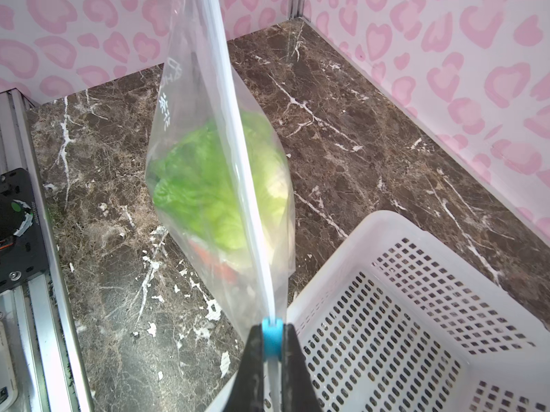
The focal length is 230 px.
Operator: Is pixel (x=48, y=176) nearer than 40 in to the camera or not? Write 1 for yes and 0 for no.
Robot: 1
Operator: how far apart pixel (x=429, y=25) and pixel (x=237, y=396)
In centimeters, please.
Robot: approx. 61.8 cm
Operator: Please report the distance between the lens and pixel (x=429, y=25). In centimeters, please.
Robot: approx. 44.9 cm
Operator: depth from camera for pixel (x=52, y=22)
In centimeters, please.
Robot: approx. 44.8 cm
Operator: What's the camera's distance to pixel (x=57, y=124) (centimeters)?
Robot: approx. 45.3 cm
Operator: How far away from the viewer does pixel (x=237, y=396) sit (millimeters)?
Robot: approx. 60 mm
